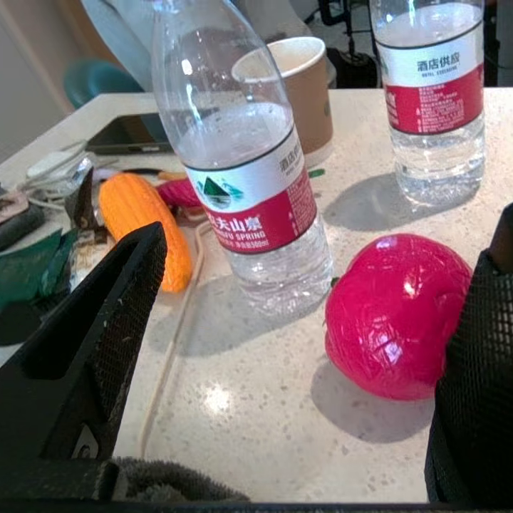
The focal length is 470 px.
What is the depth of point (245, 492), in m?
0.23
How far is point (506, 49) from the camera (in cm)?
146.6
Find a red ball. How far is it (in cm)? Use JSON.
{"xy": [396, 313], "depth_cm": 20.2}
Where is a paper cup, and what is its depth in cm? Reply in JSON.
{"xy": [302, 85], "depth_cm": 37.0}
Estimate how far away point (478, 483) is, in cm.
8.2
